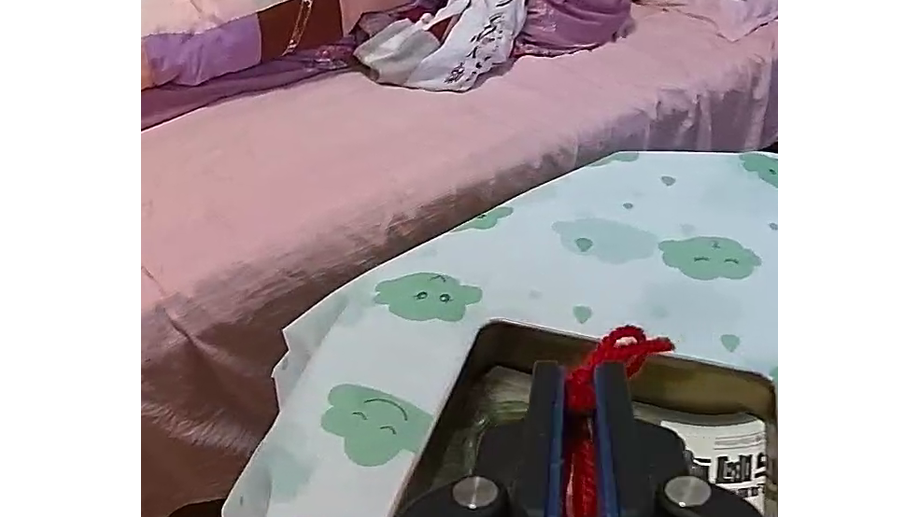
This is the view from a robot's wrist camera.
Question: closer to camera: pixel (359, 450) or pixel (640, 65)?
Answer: pixel (359, 450)

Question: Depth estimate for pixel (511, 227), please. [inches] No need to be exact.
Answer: 16 inches

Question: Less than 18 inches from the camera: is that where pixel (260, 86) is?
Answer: no

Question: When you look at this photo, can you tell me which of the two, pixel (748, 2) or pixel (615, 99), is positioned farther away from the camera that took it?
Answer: pixel (748, 2)

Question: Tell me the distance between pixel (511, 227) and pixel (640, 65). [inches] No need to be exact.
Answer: 32 inches

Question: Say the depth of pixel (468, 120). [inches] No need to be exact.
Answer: 35 inches

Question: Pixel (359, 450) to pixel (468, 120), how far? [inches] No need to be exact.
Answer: 27 inches

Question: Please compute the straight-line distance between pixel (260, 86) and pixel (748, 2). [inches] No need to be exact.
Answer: 47 inches

